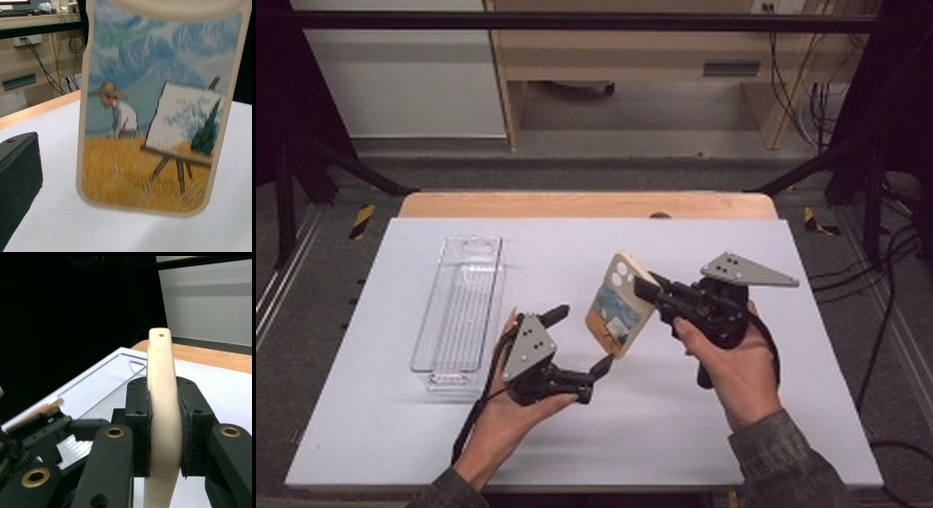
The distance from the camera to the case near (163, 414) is 8.8 cm.
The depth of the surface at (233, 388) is 40.5 cm.
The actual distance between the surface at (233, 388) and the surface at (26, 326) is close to 108.6 cm.
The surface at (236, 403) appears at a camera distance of 37.4 cm.
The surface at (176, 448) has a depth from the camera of 8.1 cm.
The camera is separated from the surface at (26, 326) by 118.5 cm.
